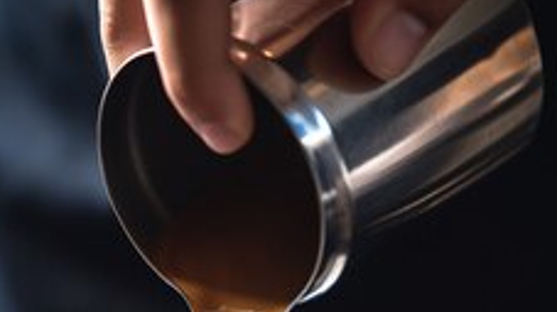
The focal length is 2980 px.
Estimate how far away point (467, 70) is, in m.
0.737
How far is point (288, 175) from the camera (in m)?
0.733
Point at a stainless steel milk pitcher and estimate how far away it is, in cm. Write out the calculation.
Position in the image: (339, 104)
Opposite edges: (104, 163), (541, 60)
Span in pixels = √((541 − 104)² + (163 − 60)²) = 449 px
True span ≈ 10.9 cm
Depth = focal length × true span ÷ span in pixels = 2980 × 10.9 ÷ 449 = 72.3 cm
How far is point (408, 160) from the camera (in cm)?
72.2
